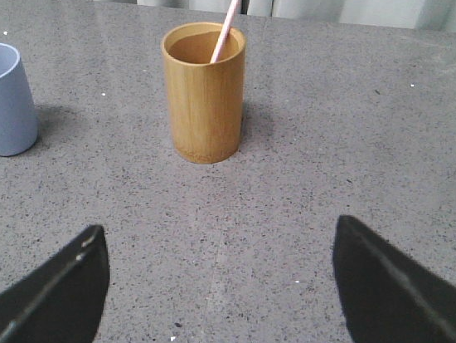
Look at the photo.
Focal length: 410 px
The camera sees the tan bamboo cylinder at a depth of 0.377 meters.
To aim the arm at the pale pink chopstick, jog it 0.013 meters right and 0.057 meters up.
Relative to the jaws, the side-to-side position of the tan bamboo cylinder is 0.019 meters left.
